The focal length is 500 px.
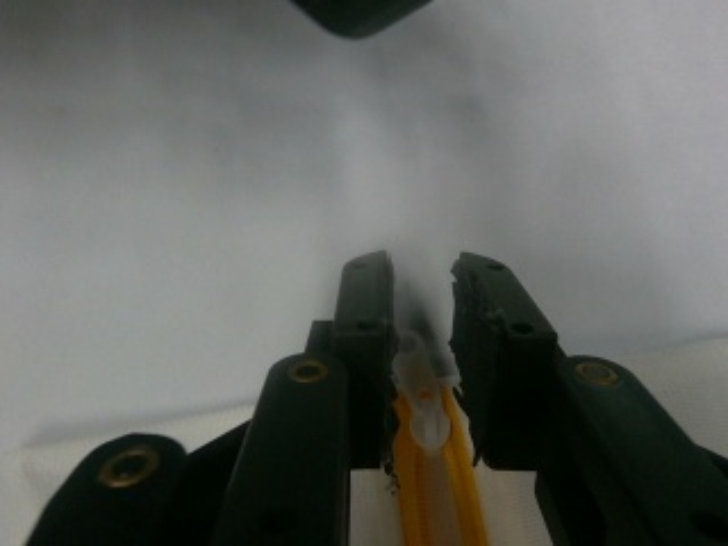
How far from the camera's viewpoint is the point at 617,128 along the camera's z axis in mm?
133

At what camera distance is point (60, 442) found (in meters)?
0.12

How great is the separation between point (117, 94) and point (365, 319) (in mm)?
107

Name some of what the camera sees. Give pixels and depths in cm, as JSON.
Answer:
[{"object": "orange zipper", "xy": [435, 487], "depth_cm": 9.9}]

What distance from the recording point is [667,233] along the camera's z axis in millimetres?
126

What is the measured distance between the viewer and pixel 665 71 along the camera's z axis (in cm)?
13.6

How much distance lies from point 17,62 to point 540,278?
154 millimetres

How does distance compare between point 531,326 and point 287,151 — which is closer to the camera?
point 531,326

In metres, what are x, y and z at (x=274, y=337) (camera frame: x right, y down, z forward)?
(-0.022, 0.016, 0.122)

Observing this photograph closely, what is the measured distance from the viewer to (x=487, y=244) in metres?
0.13

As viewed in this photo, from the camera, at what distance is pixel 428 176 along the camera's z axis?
0.430 ft

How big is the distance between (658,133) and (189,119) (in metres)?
0.13

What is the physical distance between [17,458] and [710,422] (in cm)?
16.4

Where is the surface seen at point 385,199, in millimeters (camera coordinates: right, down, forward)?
(6, -19, 130)

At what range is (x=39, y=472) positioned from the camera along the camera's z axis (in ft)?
0.38

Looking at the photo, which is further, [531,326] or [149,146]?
[149,146]

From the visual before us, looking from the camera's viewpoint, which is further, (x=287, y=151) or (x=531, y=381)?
(x=287, y=151)

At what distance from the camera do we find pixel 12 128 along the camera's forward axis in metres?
0.13
